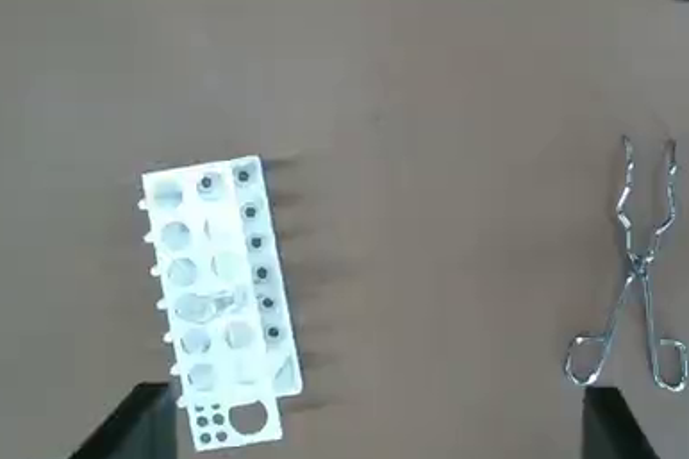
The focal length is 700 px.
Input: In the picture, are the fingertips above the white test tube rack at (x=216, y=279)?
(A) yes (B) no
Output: (B) no
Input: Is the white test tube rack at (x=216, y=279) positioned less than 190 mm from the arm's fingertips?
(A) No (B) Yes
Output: (A) No
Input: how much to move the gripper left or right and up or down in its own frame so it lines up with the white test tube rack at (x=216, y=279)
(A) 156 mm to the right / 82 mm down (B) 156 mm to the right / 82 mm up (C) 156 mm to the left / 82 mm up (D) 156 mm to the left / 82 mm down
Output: (D) 156 mm to the left / 82 mm down
